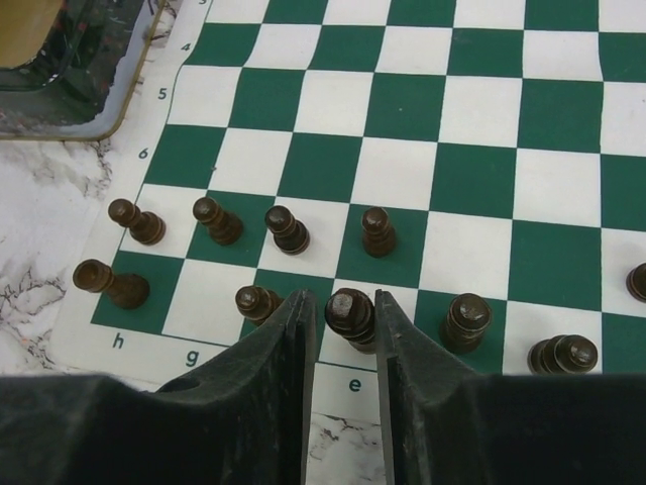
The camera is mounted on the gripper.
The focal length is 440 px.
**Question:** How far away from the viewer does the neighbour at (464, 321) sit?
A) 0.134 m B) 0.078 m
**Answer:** A) 0.134 m

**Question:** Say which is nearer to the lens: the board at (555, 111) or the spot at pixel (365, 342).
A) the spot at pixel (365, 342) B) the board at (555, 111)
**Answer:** A) the spot at pixel (365, 342)

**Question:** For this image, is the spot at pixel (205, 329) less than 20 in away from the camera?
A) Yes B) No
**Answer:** A) Yes

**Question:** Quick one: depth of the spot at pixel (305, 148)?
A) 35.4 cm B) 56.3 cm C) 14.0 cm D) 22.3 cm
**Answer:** D) 22.3 cm

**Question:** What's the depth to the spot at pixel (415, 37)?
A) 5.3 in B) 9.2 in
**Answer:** B) 9.2 in

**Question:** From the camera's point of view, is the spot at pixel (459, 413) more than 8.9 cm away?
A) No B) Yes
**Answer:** A) No

